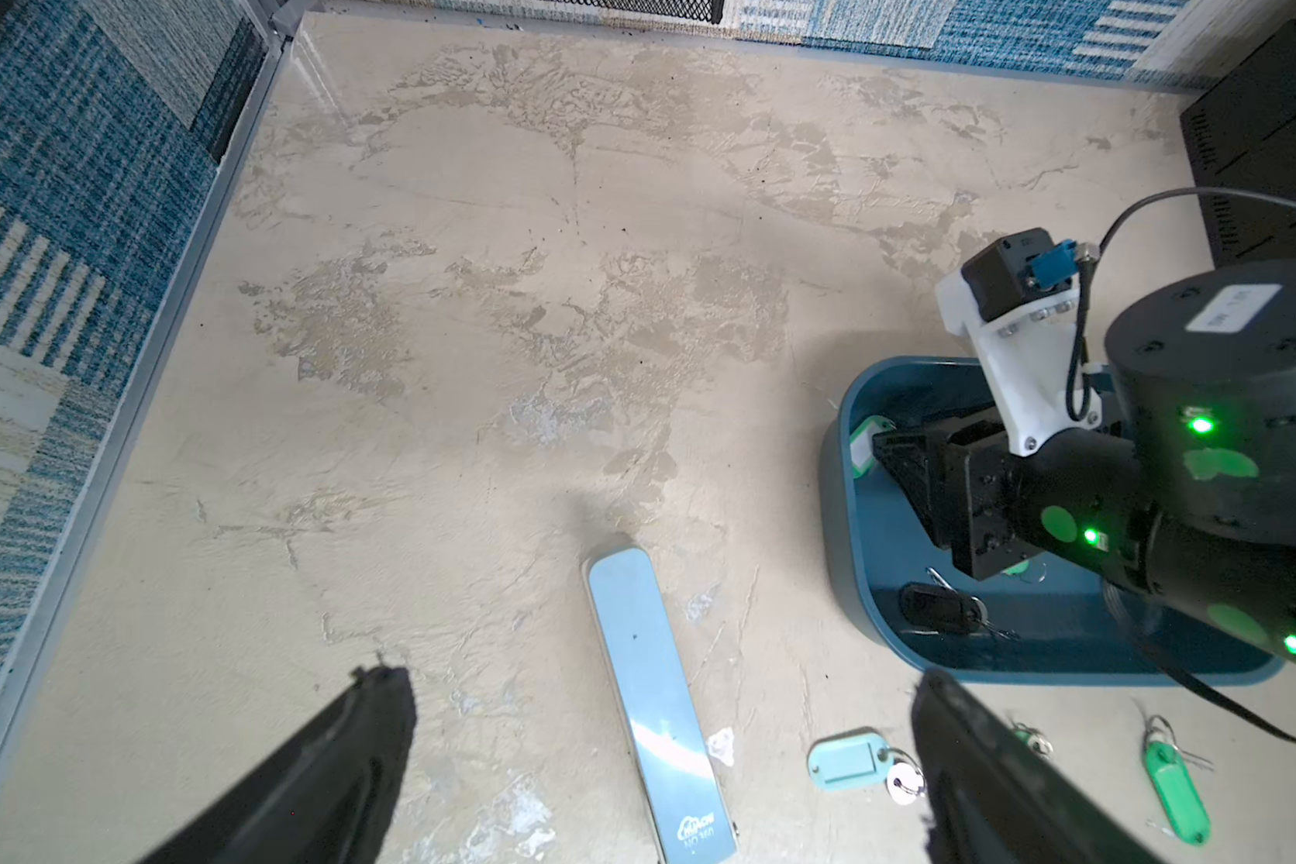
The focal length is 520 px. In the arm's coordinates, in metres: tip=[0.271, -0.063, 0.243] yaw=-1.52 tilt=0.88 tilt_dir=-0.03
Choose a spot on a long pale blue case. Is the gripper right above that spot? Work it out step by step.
Long pale blue case: at (693, 827)
Where the gripper would land: (630, 660)
Error right in the picture ~ 0.030 m
Error up in the picture ~ -0.064 m
Picture right, in the arm's axes = (cos(yaw), sin(yaw)) = (cos(-1.52), sin(-1.52)) = (0.051, -0.999)
Picture up, in the arm's axes = (-sin(yaw), cos(yaw)) = (0.999, 0.051)
Move = error right * picture right + error up * picture up = 0.030 * (0.051, -0.999) + (-0.064) * (0.999, 0.051) = (-0.062, -0.033) m
Target = tip + move = (0.271, -0.063) + (-0.062, -0.033) = (0.209, -0.096) m
Length of the move = sqrt((-0.062)**2 + (-0.033)**2) = 0.070 m
Lined up (within 0.02 m)? 0.070 >= 0.02, so no
